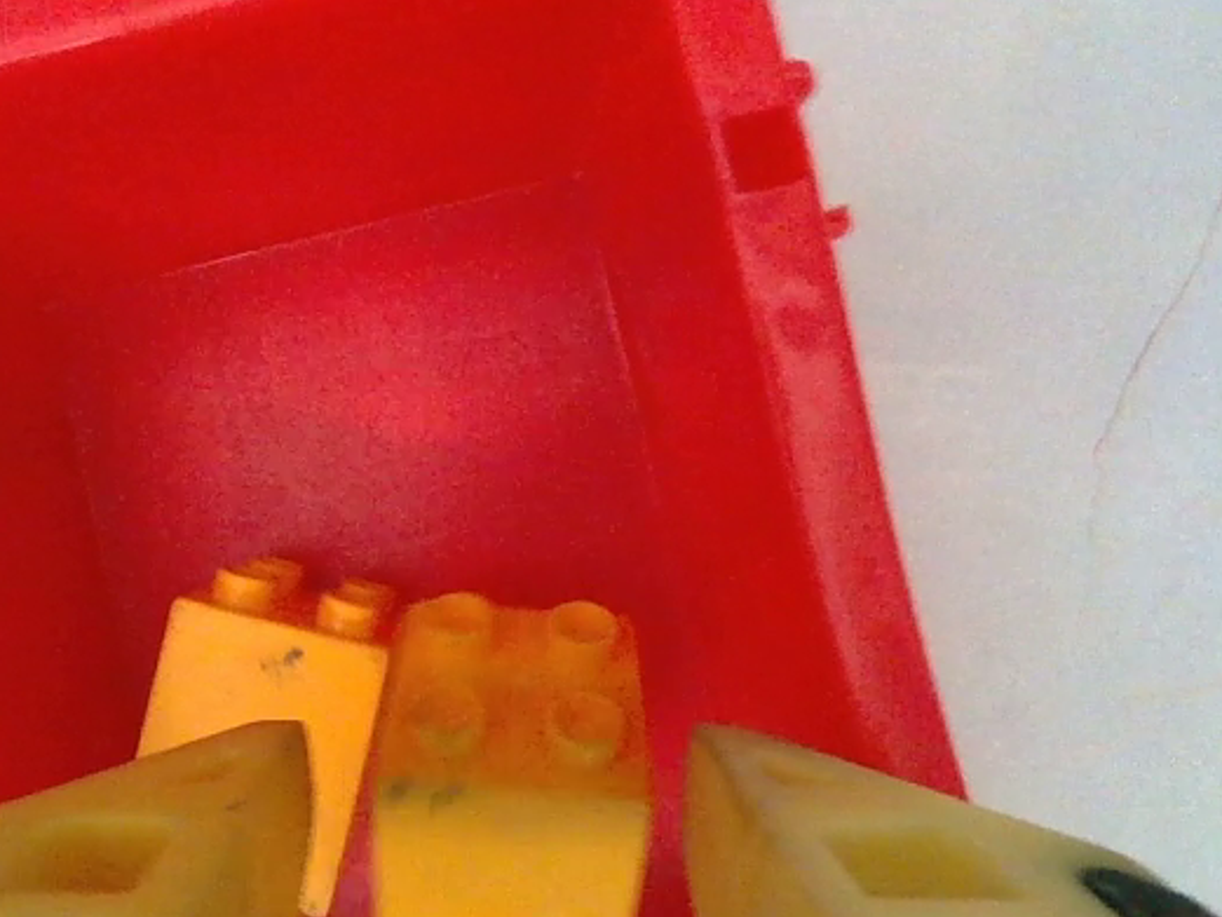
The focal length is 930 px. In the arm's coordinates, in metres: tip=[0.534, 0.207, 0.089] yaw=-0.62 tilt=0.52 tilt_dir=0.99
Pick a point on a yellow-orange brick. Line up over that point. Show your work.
Yellow-orange brick: at (517, 791)
Going straight down, the gripper lands at: (505, 738)
Offset right in the picture ~ 0.002 m
Offset up in the picture ~ -0.005 m
Picture right, in the arm's axes = (cos(yaw), sin(yaw)) = (cos(-0.62), sin(-0.62)) = (0.814, -0.581)
Picture up, in the arm's axes = (-sin(yaw), cos(yaw)) = (0.581, 0.814)
Move = offset right * picture right + offset up * picture up = 0.002 * (0.814, -0.581) + (-0.005) * (0.581, 0.814) = (-0.001, -0.005) m
Goal = tip + move = (0.534, 0.207) + (-0.001, -0.005) = (0.533, 0.202) m
Length of the move = sqrt((-0.001)**2 + (-0.005)**2) = 0.005 m
Already lined up (within 0.02 m)? 0.005 < 0.02, so yes
